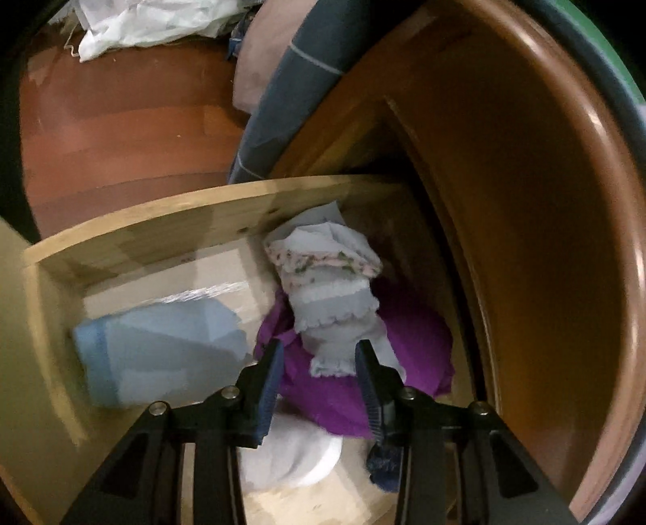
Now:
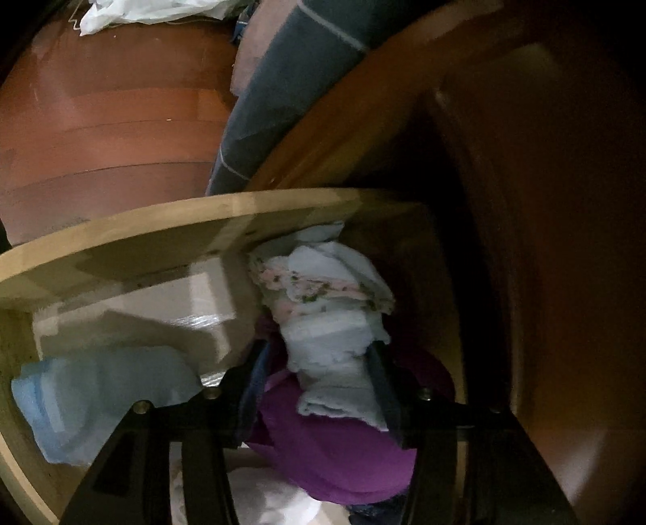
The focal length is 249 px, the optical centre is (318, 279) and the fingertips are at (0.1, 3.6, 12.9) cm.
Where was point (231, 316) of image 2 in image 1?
[257, 282]
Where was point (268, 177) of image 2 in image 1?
[280, 175]
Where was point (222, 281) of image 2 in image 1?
[249, 255]
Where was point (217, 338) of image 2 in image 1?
[247, 299]
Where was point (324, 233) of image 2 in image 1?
[321, 214]
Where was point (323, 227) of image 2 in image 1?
[320, 209]
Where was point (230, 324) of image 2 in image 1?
[257, 289]
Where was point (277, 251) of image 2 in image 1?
[279, 234]
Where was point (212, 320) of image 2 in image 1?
[243, 286]
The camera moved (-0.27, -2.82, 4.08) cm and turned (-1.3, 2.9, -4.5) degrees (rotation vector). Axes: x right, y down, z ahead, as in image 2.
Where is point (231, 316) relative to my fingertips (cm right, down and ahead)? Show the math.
Same point in image 1: (257, 282)
Lens distortion: small
With the camera's turn undone = (257, 282) rotated by (1.3, -2.9, 4.5) degrees = (244, 271)
Parallax in y = 271 - 316 = -45 px
Pixels from centre = 271 - 279 = -8 px
Depth = (focal length × move down - pixels from centre × move ahead) / parallax = (249 × (-2.82) - (-8) × 4.08) / (-45) = (-702.18 - (-32.64)) / (-45) = -669.54 / (-45) = 14.9 cm
Right of the camera ≈ -5.5 cm
Down from the camera ≈ 2.3 cm
From the fingertips = (right, down, depth) - fingertips = (-5.5, 2.3, 14.9) - (0.1, 3.6, 12.9) = (-5.6, -1.3, 2.0) cm
Between the fingers? no
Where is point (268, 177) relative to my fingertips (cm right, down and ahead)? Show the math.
Same point in image 1: (280, 175)
Lens distortion: too large to triangulate
Depth ≈ 14.4 cm
Right of the camera ≈ -3.1 cm
Down from the camera ≈ -6.3 cm
From the fingertips = (right, down, depth) - fingertips = (-3.1, -6.3, 14.4) - (0.1, 3.6, 12.9) = (-3.2, -9.9, 1.5) cm
Between the fingers? no
